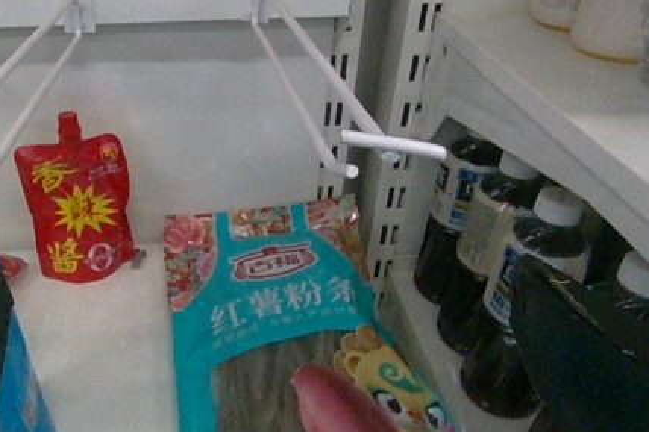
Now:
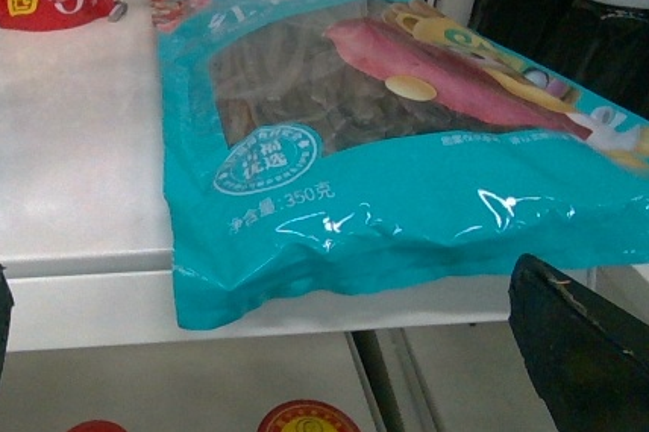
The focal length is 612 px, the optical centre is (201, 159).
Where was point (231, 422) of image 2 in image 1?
out of view
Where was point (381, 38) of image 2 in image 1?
[330, 393]
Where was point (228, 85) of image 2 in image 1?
[225, 415]
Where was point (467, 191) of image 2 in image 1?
out of view
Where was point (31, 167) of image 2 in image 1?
out of view
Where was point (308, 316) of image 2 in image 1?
out of view
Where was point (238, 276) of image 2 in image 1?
out of view
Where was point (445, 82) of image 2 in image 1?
out of view
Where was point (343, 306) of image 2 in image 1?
out of view
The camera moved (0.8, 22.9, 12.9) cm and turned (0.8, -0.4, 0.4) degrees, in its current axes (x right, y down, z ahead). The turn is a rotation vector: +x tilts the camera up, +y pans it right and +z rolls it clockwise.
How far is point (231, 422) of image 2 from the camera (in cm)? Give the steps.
Match in image 1: out of view, so can't triangulate
Estimated depth ≈ 50.4 cm
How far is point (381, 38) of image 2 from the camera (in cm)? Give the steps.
Match in image 1: (330, 393)
Lens distortion: small
Corrected for the turn = (330, 393) rotated by (-0.8, 0.4, -0.4) degrees = (337, 402)
Parallax in y = 402 − 38 = 364 px
Pixels from centre = 402 − 159 = 243 px
Depth = (focal length × move down − pixels from centre × move ahead) ÷ parallax = (612 × 22.9 − 243 × 12.9) ÷ 364 = (14014.8 − 3134.7) ÷ 364 = 10880.1 ÷ 364 = 29.9 cm
